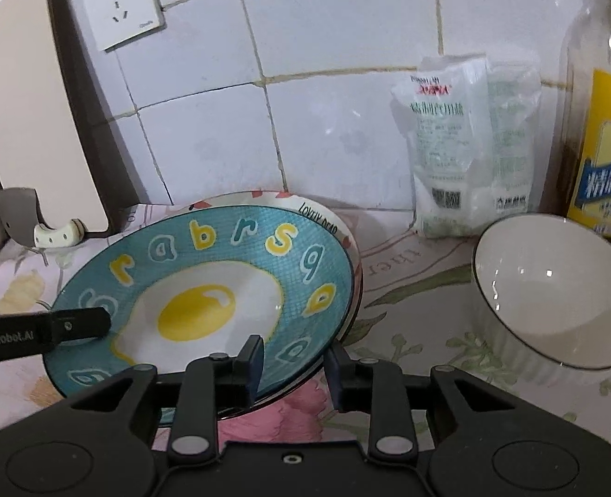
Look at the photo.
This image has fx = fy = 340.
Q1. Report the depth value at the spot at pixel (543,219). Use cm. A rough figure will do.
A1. The camera is 18cm from the spot at pixel (543,219).

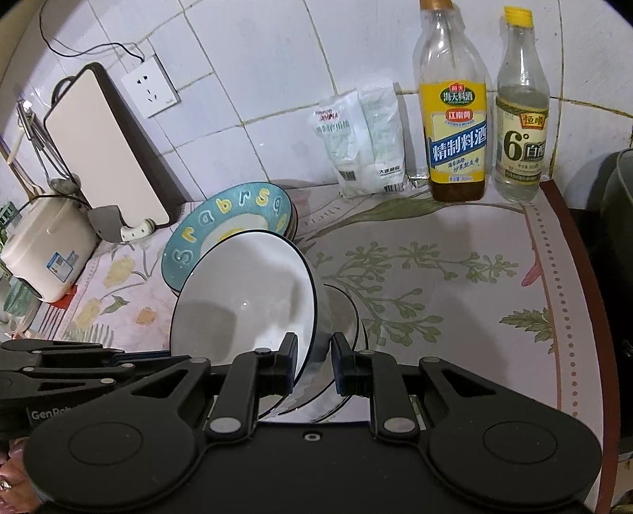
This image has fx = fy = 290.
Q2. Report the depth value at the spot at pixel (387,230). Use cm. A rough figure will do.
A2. The camera is 34cm from the spot at pixel (387,230).

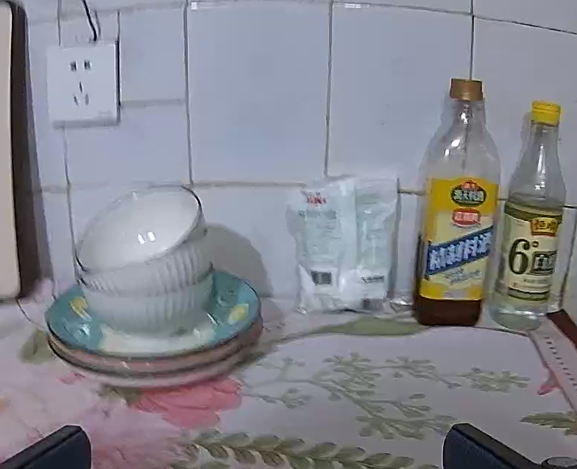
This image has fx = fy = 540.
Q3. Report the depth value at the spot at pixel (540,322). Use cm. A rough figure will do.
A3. The camera is 55cm from the spot at pixel (540,322).

